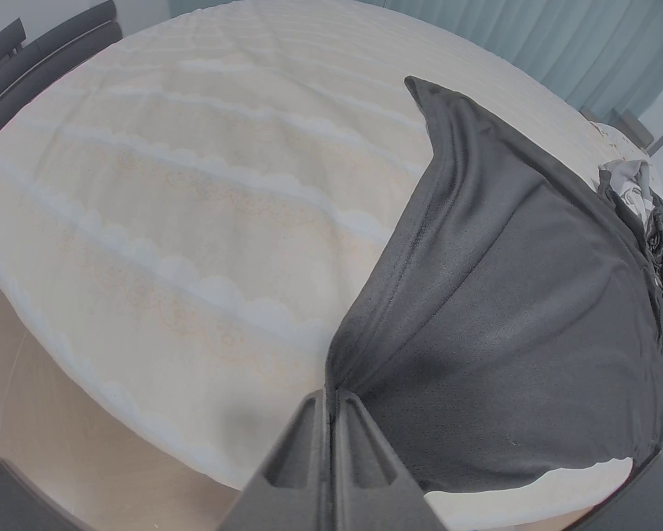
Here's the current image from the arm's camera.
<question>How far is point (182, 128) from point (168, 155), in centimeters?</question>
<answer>About 3.6cm.</answer>
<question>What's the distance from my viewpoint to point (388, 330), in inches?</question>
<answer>Maybe 4.5in.</answer>
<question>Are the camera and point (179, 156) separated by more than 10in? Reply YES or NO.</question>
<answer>NO</answer>
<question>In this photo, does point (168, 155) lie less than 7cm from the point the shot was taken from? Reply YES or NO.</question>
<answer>NO</answer>
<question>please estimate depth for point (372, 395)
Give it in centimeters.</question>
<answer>About 10.2cm from the camera.</answer>
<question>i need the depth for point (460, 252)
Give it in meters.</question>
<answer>Somewhere near 0.136m.</answer>
